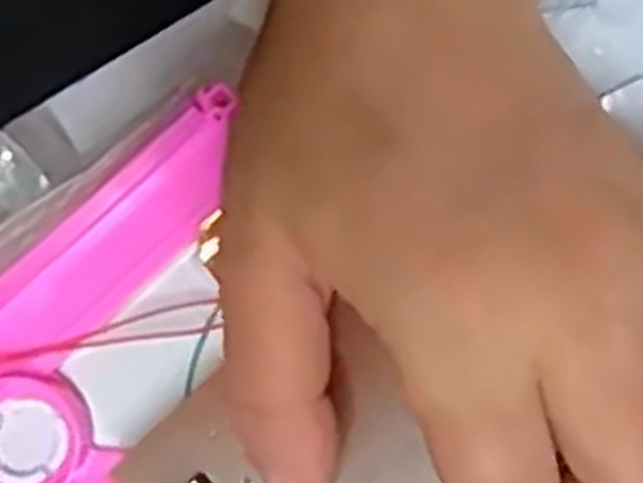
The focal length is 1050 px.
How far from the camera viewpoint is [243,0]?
309mm

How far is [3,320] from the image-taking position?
0.889 feet

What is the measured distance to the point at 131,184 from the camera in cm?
26.7

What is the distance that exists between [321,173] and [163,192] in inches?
2.92

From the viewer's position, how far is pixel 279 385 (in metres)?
0.218

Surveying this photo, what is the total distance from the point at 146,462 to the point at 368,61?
0.110m

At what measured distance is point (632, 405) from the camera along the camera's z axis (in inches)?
7.82

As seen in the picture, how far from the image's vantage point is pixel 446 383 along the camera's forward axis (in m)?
0.194

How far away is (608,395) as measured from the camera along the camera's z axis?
0.197 meters

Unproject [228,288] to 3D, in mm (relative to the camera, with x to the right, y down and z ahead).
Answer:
(-18, 9, 223)

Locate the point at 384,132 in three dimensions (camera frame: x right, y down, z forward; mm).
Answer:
(12, -20, 198)

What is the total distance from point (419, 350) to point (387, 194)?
2.9 centimetres

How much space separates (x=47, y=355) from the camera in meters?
0.270

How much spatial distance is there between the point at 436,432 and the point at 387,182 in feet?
0.155

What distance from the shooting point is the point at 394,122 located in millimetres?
198

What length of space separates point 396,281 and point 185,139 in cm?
8.9

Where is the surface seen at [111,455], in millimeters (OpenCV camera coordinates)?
(-48, 50, 266)
